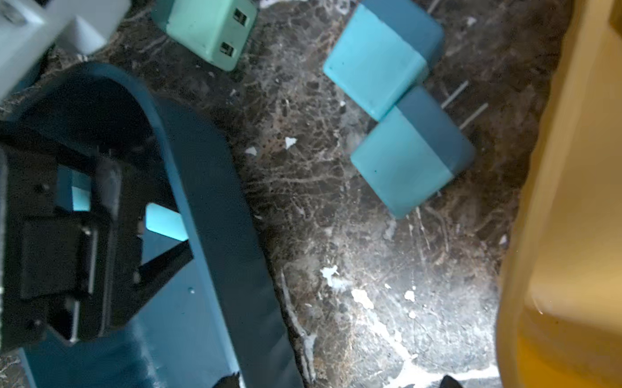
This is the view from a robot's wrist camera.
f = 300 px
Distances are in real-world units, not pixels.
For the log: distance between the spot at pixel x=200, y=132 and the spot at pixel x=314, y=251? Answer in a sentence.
The distance separating the spot at pixel x=200, y=132 and the spot at pixel x=314, y=251 is roughly 9.1 cm.

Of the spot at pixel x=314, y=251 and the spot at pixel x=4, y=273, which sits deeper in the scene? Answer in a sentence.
Ranking the spot at pixel x=314, y=251 and the spot at pixel x=4, y=273 by depth, the farther comes out as the spot at pixel x=314, y=251.

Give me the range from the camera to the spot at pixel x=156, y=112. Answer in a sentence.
The camera is separated from the spot at pixel x=156, y=112 by 13.9 cm.

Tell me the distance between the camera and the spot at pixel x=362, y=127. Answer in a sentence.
The picture puts the spot at pixel x=362, y=127 at a depth of 17.1 cm.

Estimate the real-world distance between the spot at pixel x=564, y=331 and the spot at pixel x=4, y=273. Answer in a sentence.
The distance separating the spot at pixel x=564, y=331 and the spot at pixel x=4, y=273 is roughly 23.5 cm.

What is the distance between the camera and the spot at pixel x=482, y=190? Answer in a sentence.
From the lens, the spot at pixel x=482, y=190 is about 14.9 cm away.

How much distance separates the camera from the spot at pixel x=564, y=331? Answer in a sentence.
Judging by eye, the spot at pixel x=564, y=331 is 13.5 cm from the camera.

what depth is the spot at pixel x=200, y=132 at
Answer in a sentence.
The camera's distance to the spot at pixel x=200, y=132 comes out to 16.7 cm.

